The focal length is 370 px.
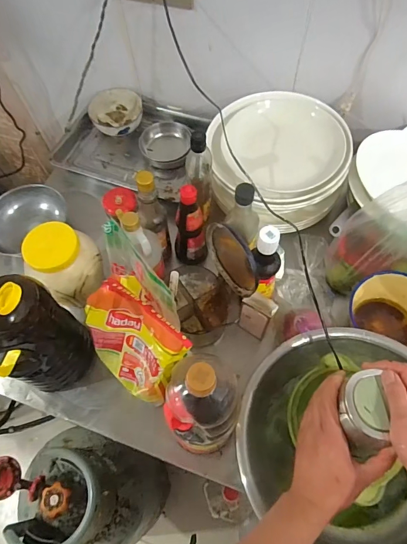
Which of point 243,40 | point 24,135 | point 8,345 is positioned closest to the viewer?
point 8,345

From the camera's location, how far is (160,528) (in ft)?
3.887

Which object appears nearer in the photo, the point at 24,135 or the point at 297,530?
the point at 297,530

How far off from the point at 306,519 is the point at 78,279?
0.488 m

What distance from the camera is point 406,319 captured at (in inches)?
28.12

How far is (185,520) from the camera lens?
120.4cm

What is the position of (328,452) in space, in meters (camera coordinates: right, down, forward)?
(0.156, 0.226, 0.469)

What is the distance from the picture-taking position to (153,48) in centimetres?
78.8

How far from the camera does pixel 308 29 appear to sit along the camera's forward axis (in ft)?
2.185

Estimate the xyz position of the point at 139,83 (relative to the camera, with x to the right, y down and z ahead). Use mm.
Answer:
(-149, -442, 877)

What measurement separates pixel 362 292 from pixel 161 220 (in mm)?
401

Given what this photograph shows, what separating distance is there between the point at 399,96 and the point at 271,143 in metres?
0.259

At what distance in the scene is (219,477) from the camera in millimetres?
629

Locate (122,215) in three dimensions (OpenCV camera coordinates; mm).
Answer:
(-129, -89, 598)

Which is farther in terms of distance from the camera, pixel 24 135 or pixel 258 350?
pixel 24 135

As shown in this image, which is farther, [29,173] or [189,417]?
[29,173]

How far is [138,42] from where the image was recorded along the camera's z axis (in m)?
0.784

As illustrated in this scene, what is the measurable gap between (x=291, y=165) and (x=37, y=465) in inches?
34.50

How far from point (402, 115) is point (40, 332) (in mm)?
788

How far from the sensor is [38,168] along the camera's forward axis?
1.233 meters

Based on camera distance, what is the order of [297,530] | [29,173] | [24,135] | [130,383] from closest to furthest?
[297,530] → [130,383] → [24,135] → [29,173]

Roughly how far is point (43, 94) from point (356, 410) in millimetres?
1025

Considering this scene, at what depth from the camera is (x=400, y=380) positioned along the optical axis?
1.464 ft
